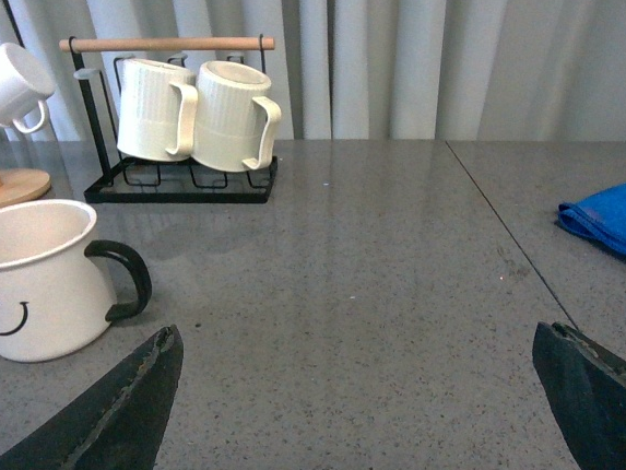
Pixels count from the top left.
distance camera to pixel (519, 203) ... 524 mm.
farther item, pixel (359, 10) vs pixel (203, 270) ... Pixel (359, 10).
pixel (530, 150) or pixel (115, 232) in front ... Pixel (115, 232).
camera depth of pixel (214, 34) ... 684 mm.
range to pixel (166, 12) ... 674 mm.
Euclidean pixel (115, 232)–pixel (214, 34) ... 386 mm.
